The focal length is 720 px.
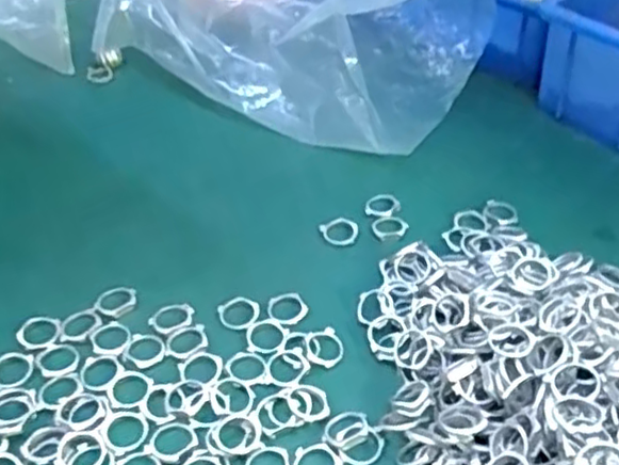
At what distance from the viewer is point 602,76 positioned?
0.484m

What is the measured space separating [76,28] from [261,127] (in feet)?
0.819

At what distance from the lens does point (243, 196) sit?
48.8 cm

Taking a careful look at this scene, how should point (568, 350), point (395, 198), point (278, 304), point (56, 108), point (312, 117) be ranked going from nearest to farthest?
point (568, 350)
point (278, 304)
point (395, 198)
point (312, 117)
point (56, 108)

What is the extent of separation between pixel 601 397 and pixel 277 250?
0.213 m

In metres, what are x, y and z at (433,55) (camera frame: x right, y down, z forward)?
(0.098, -0.140, 0.564)

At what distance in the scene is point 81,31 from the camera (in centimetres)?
67.4

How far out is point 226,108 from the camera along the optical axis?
55.9cm

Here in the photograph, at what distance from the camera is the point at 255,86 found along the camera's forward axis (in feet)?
1.810

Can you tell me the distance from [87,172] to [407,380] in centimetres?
27.7

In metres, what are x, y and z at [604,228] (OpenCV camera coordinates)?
(0.186, -0.002, 0.446)

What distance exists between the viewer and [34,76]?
62.0 centimetres

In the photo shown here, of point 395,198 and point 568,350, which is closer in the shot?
point 568,350

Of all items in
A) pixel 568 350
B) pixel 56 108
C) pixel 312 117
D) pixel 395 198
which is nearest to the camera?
pixel 568 350

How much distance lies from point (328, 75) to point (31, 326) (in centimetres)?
25.2

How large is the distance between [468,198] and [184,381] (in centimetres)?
22.2

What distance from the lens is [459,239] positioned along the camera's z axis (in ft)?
1.437

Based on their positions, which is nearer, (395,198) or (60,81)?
(395,198)

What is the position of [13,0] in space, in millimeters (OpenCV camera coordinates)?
(-249, -195, 614)

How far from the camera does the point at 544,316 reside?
341 millimetres

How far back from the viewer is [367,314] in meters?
0.387

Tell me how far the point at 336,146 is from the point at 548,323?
229 mm

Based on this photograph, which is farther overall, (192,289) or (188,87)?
(188,87)
